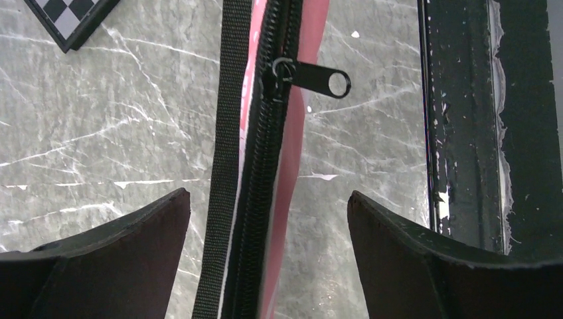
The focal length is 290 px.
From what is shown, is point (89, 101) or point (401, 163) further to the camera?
point (89, 101)

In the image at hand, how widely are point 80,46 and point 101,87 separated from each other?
7.8 centimetres

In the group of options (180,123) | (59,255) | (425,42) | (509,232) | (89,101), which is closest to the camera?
(59,255)

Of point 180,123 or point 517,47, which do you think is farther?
point 180,123

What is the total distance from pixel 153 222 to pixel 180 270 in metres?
0.33

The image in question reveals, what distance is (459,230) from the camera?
12.54 inches

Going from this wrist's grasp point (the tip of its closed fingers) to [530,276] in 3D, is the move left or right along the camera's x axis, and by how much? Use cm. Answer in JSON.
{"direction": "right", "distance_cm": 4.4}

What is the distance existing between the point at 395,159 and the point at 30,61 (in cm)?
59.0

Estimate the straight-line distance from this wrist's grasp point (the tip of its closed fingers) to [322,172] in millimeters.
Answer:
215

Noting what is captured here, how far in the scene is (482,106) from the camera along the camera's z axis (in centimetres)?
31.5

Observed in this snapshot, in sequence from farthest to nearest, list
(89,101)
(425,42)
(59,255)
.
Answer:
(89,101)
(425,42)
(59,255)

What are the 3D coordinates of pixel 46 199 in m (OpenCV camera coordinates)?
(-0.377, 0.062, 0.457)

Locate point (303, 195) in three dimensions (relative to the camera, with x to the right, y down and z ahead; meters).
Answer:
(0.029, 0.042, 0.361)

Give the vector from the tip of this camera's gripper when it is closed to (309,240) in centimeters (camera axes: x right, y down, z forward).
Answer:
(4.1, 8.2, 20.9)

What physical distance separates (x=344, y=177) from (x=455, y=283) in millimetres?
296

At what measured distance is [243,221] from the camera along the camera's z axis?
8.8 centimetres

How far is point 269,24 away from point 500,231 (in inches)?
13.87

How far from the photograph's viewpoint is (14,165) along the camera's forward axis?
1.555 feet

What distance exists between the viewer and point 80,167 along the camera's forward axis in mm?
443

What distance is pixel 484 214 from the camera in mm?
312

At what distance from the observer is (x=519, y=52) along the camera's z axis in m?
0.30

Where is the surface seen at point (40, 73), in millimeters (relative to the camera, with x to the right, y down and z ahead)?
(-396, -144, 466)

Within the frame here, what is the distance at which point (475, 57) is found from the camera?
1.044 feet

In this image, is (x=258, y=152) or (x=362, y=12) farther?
(x=362, y=12)

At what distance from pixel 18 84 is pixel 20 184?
16.8 cm

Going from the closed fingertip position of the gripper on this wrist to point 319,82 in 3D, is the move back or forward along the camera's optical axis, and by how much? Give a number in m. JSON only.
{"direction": "back", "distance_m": 0.063}

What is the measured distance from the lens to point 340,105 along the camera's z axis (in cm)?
35.3
